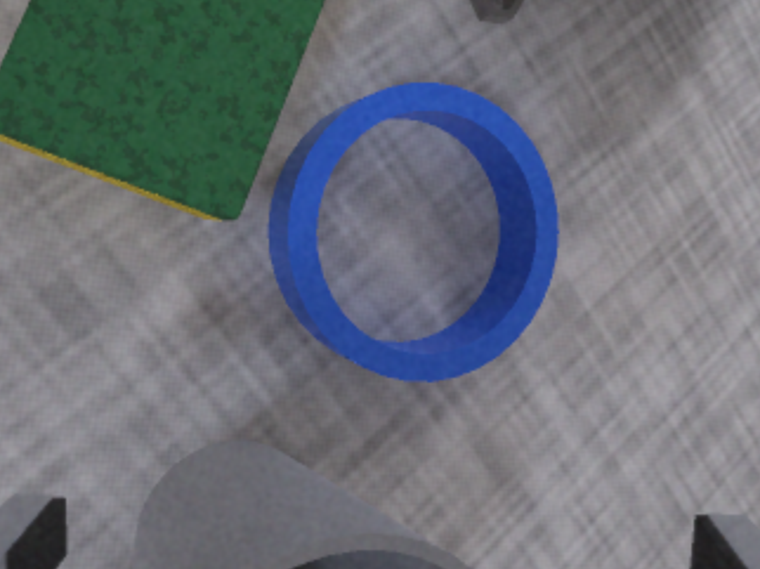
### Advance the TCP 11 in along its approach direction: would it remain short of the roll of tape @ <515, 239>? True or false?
False

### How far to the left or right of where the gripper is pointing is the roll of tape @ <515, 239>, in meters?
0.04 m right, more or less.

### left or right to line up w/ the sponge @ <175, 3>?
Going by the photo, left.

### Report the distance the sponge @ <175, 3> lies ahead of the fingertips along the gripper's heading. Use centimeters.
About 8 cm, forward only.

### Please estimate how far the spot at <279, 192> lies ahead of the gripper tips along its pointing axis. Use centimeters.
Around 11 cm forward.

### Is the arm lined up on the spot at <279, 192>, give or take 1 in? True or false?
False

